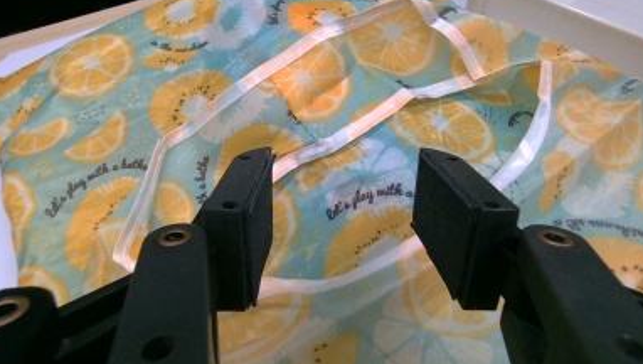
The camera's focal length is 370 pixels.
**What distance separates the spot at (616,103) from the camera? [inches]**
Maybe 6.8in.

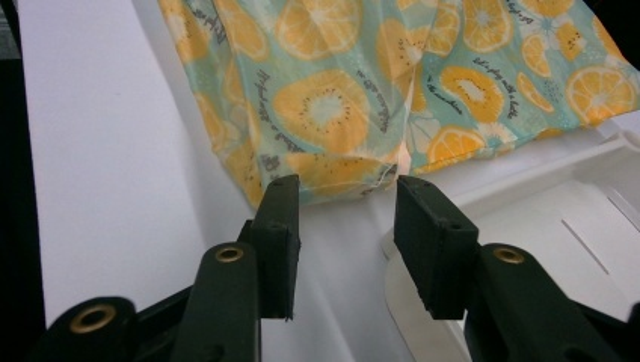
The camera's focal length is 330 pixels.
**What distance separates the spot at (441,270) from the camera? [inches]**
Maybe 3.0in.

